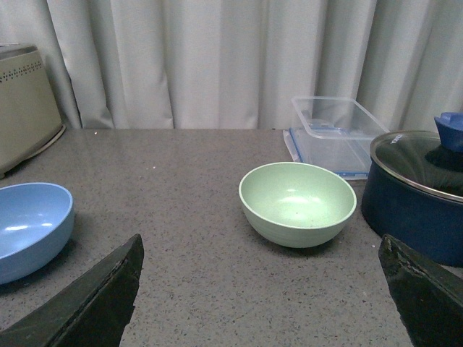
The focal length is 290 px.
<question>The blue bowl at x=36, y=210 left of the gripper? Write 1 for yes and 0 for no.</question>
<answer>1</answer>
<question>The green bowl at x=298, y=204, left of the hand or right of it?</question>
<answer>It's right for the green bowl at x=298, y=204.</answer>
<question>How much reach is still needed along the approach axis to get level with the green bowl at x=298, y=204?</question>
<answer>Approximately 25.0 cm.</answer>
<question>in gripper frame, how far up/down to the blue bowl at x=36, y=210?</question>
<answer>The TCP, moving up or down in the end effector's frame to center on the blue bowl at x=36, y=210, needs to go 14.9 cm down.</answer>
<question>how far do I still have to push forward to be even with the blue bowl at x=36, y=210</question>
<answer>Approx. 21.8 cm.</answer>
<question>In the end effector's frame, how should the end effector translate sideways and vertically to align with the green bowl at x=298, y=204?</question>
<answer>Move 8.3 cm to the right and 16.2 cm down.</answer>
